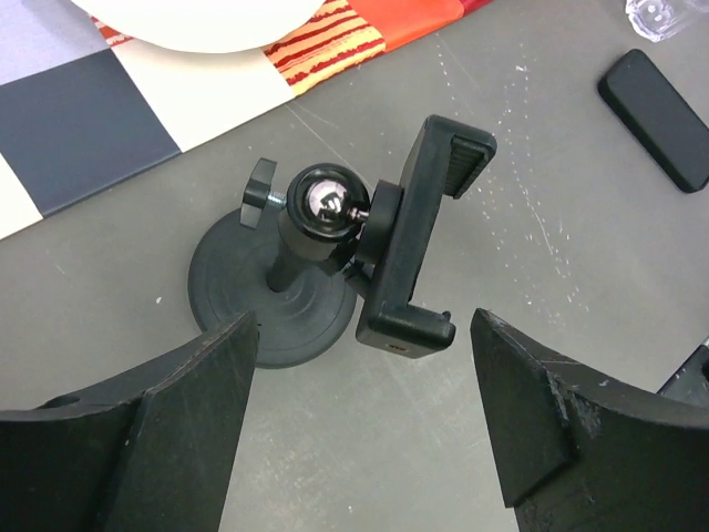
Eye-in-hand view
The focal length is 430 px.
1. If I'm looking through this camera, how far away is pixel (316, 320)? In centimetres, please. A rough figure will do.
Pixel (316, 320) lies at roughly 29 cm from the camera.
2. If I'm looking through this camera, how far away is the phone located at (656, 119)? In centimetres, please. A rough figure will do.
The phone located at (656, 119) lies at roughly 43 cm from the camera.
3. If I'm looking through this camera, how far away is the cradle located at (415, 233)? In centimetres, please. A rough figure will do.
The cradle located at (415, 233) lies at roughly 13 cm from the camera.
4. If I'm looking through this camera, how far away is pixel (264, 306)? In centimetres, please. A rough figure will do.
Pixel (264, 306) lies at roughly 28 cm from the camera.
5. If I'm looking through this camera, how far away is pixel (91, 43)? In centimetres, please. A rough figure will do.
Pixel (91, 43) lies at roughly 29 cm from the camera.
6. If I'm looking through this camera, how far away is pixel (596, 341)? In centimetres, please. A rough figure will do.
Pixel (596, 341) lies at roughly 37 cm from the camera.
